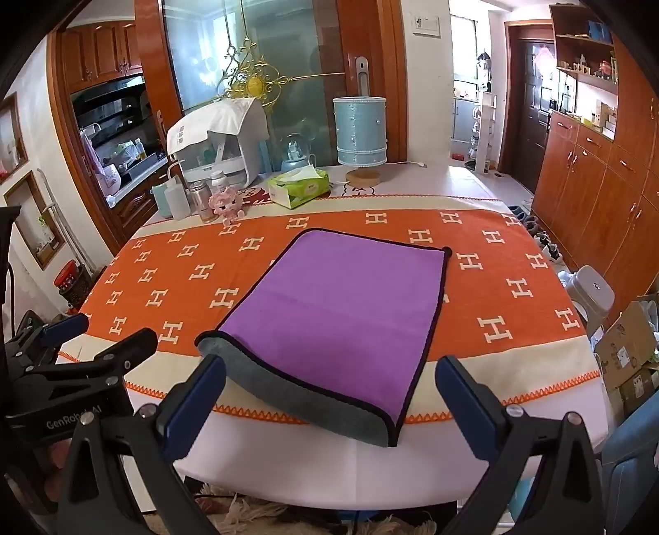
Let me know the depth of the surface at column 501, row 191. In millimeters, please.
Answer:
2128 millimeters
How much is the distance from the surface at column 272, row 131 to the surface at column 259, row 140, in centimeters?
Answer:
7 centimeters
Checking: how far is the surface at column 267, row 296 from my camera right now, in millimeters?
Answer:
401 millimeters
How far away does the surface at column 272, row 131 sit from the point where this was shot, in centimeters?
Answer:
75 centimeters
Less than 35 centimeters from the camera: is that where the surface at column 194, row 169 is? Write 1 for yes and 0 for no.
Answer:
0
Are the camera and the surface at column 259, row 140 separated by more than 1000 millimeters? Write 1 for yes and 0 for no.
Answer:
0
